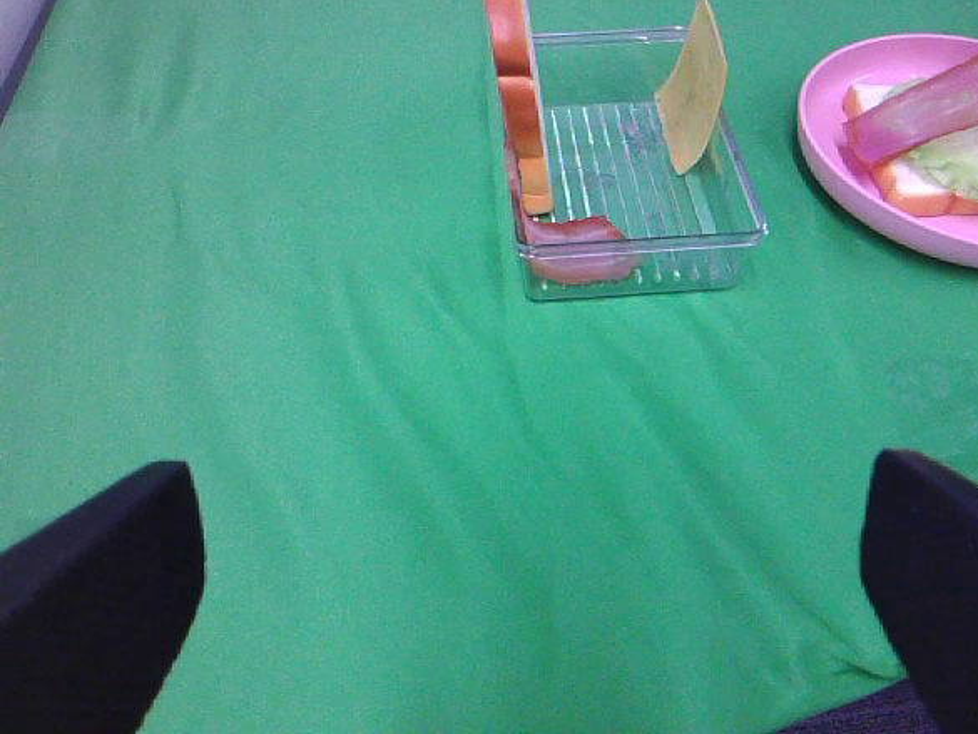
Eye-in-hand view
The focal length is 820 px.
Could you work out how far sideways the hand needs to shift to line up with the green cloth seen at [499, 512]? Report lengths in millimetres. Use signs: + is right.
-12

